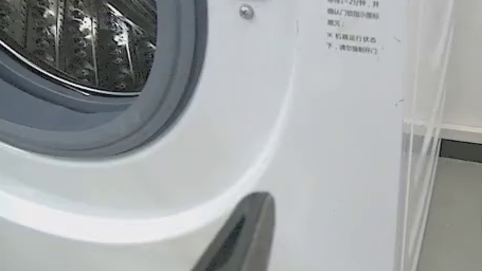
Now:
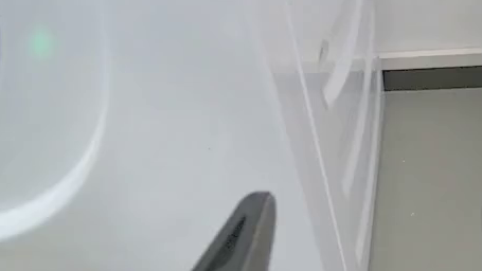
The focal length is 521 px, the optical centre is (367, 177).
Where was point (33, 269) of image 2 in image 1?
[148, 270]
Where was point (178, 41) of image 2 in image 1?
[340, 133]
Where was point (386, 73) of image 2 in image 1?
[443, 141]
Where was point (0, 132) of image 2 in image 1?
[163, 161]
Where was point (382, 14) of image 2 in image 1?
[452, 91]
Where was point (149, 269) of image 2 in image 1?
out of view
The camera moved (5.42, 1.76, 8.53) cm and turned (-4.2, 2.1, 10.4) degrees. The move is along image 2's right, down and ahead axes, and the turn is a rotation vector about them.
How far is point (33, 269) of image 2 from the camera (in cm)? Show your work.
Same point in image 1: (148, 270)
Lens distortion: small
Corrected for the turn = (148, 270) rotated by (4.2, -2.1, -10.4) degrees = (145, 272)
Disparity in x = 145 - 33 = 112 px
Pixels from centre = 145 - 367 = -222 px
Depth = (focal length * move right - pixels from centre * move ahead) / disparity = (521 * 5.42 - (-222) * 8.53) / 112 = (2823.82 - (-1893.66)) / 112 = 4717.48 / 112 = 42.1 cm
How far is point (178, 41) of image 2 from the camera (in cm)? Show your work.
Same point in image 1: (340, 133)
Lens distortion: small
Corrected for the turn = (340, 133) rotated by (4.2, -2.1, -10.4) degrees = (310, 102)
Disparity in x = 310 - 178 = 132 px
Pixels from centre = 310 - 367 = -57 px
Depth = (focal length * move right - pixels from centre * move ahead) / disparity = (521 * 5.42 - (-57) * 8.53) / 132 = (2823.82 - (-486.21)) / 132 = 3310.03 / 132 = 25.1 cm
